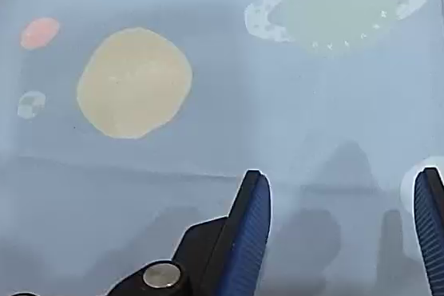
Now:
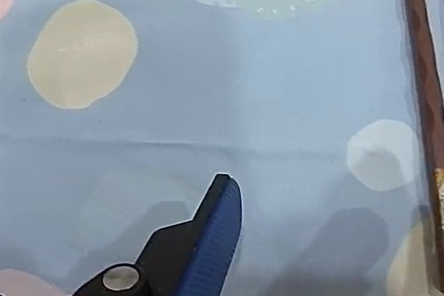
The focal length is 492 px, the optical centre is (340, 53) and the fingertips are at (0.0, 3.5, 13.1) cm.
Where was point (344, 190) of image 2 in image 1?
[396, 226]
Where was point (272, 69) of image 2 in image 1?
[326, 104]
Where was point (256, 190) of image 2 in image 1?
[309, 221]
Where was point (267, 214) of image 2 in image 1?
[319, 243]
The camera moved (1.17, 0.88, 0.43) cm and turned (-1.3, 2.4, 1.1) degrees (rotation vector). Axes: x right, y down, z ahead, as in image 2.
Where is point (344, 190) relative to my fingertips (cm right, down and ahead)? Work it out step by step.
In image 1: (396, 226)
Lens distortion: too large to triangulate
Depth by eye ~ 14.8 cm
Right of the camera ~ 0.1 cm
Down from the camera ~ 4.3 cm
Offset = (right, down, depth) - fingertips = (0.1, 4.3, 14.8) - (0.0, 3.5, 13.1) = (0.1, 0.8, 1.7) cm
Would closing now pinch that exact spot? maybe
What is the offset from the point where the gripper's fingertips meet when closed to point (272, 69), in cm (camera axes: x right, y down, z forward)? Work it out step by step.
In image 1: (326, 104)
Lens distortion: small
With the camera's turn undone = (326, 104) rotated by (1.3, -2.4, -1.1) degrees = (306, 93)
Parallax in x = 306 - 272 = 34 px
Pixels from centre = 306 - 340 = -34 px
Depth = (focal length * move right - pixels from centre * move ahead) / parallax = (492 * 1.17 - (-34) * 0.43) / 34 = (575.64 - (-14.62)) / 34 = 590.26 / 34 = 17.4 cm
Right of the camera = (x - centre x) * depth / focal length = (272 - 340) * 17.4 / 492 = -2.4 cm
Down from the camera = (y - centre y) * depth / focal length = (69 - 53) * 17.4 / 492 = 0.6 cm
Offset = (right, down, depth) - fingertips = (-2.4, 0.6, 17.4) - (0.0, 3.5, 13.1) = (-2.4, -2.9, 4.3) cm
Would closing now pinch that exact spot? no
